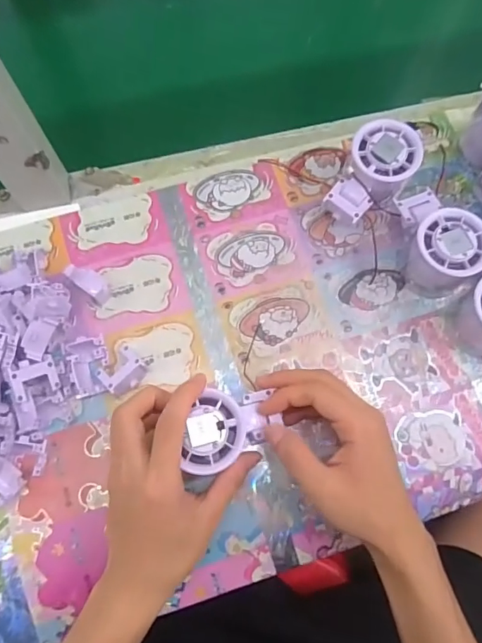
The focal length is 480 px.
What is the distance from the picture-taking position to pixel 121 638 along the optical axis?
308 mm

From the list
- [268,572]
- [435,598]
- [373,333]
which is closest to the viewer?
[435,598]

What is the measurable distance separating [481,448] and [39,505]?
353mm

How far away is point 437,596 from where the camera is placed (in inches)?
12.02

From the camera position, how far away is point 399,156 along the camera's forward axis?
396 millimetres

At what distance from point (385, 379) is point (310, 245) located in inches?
5.33

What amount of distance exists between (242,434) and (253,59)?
0.60m

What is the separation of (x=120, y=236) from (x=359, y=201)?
0.21 m

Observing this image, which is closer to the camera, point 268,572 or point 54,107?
point 268,572

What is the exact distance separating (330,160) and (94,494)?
36.2 cm

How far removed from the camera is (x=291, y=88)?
74.3cm

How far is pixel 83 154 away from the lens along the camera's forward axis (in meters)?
0.72

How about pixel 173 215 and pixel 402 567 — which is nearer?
pixel 402 567

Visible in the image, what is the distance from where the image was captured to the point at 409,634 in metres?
0.31

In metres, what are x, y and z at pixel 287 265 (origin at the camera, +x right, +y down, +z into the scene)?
(0.042, -0.050, 0.426)

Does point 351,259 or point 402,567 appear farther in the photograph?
point 351,259

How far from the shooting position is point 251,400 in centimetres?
35.8

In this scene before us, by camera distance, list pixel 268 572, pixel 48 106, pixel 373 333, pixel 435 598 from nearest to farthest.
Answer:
pixel 435 598 < pixel 268 572 < pixel 373 333 < pixel 48 106

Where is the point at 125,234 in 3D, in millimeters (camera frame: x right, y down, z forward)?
(-104, -78, 426)

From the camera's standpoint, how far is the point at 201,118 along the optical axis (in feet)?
2.44

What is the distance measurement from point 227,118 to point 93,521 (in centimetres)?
62.1

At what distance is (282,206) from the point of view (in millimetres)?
441

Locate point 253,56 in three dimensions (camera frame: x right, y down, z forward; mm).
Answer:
(18, -395, 709)
